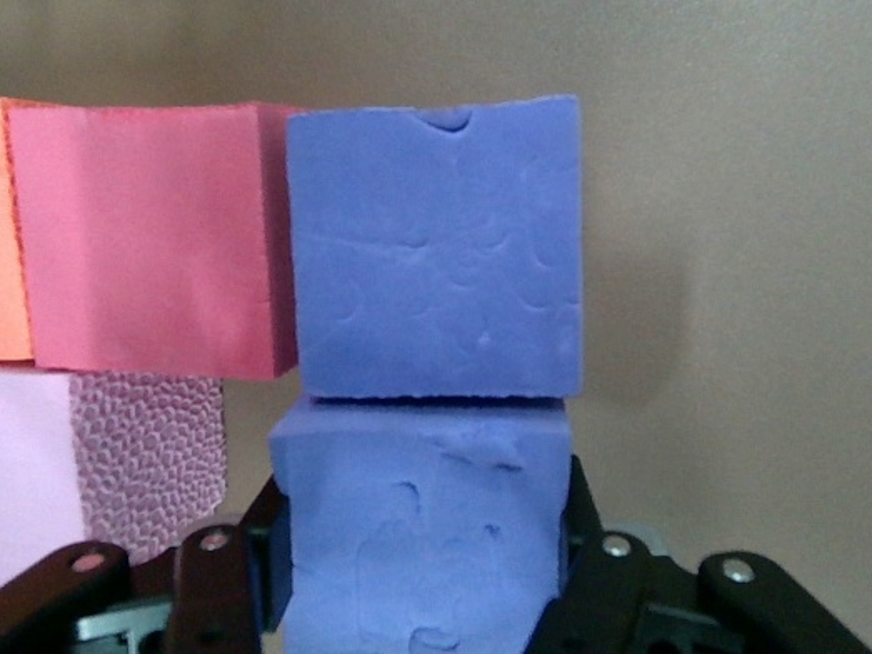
Can I get the width of the purple block near <437, 216>? Answer in inches. Roughly is fine. Return JSON.
Answer:
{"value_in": 2}
Say the depth of the purple block near <437, 216>. Answer in inches. Roughly is fine. Return JSON.
Answer:
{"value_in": 5}
